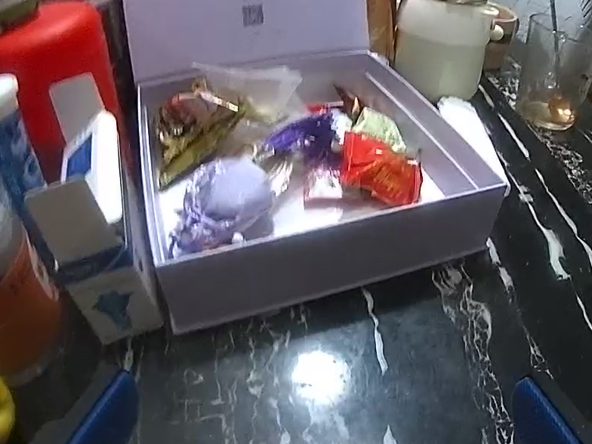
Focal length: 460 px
Which way should the camera pan to bring the red canister to the centre of the view, left or right?
A: left
B: right
A
Which way would you flick the red packet @ <384, 174>, left or right from the camera's view, to widen its gap to the gold-brown packet @ <192, 124>?
A: right
B: left
A
From the camera's view, is the claim 'the blue tube is not right of the gold-brown packet @ <192, 124>' mistaken?
A: no
B: yes
A
If the camera were focused on the red packet @ <384, 174>, would switching to the blue tube mean focusing farther away?
A: yes
B: no
B
Turn this picture upside down. Is the violet wrapper @ <301, 136> then on the left or right of the red canister?
A: right
B: left
B
If a strip of tape covers one side edge of the picture far enough to hide the blue tube but not the red packet @ <384, 174>, which edge is it on: left or right?
A: left
B: right
A
